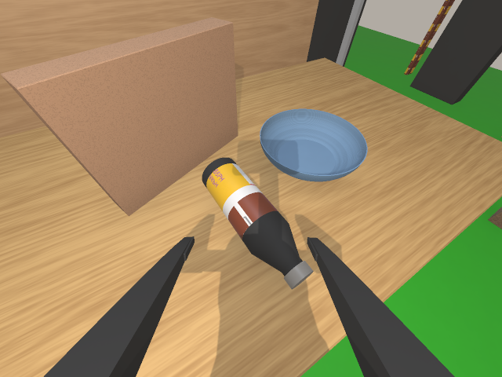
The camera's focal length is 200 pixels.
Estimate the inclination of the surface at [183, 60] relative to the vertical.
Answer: Around 0 deg
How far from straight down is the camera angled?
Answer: Around 39 deg
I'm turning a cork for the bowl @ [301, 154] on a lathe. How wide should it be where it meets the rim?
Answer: Around 16.7 centimeters
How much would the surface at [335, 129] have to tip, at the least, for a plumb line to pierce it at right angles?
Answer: Around 56 deg
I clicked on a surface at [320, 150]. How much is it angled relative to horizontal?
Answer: Around 0 deg
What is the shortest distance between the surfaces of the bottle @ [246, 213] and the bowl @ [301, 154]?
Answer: Around 4.4 centimeters
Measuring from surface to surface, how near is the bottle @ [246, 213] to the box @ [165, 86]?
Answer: Around 5.3 centimeters
